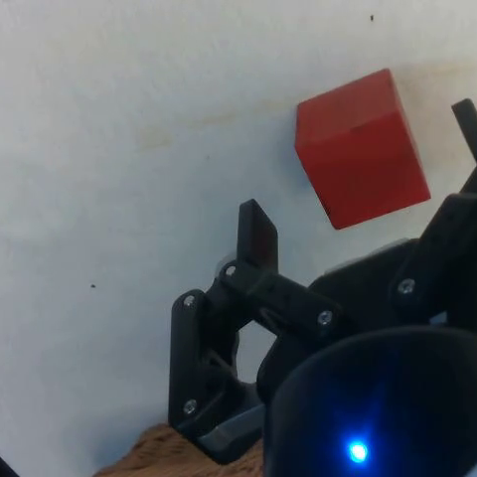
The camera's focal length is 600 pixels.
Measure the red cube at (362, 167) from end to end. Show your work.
Actual size ≈ 6.5 cm
Edges: (336, 90), (378, 215)
Size in pixels = √((378 - 336)² + (215 - 90)²) = 132 px
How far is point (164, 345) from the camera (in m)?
0.41
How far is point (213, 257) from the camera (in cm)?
36.5
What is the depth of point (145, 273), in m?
0.38
